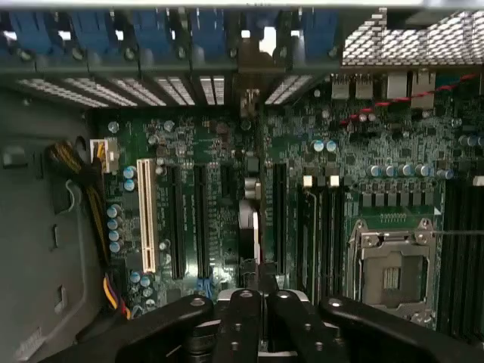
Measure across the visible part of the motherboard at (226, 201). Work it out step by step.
Real span: about 27.4 cm
Edges: (107, 201), (445, 201)
Apparent span = 445 - 107 = 338 px
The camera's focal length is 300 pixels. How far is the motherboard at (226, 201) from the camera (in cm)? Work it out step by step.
Distance = focal length * real span / apparent span = 300 * 27.4 / 338 = 24.3 cm
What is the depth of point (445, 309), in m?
0.254
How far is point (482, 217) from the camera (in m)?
0.245
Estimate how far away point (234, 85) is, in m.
0.152
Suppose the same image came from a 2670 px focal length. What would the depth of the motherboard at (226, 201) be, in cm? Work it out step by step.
Distance = focal length * real span / apparent span = 2670 * 27.4 / 338 = 216.4 cm
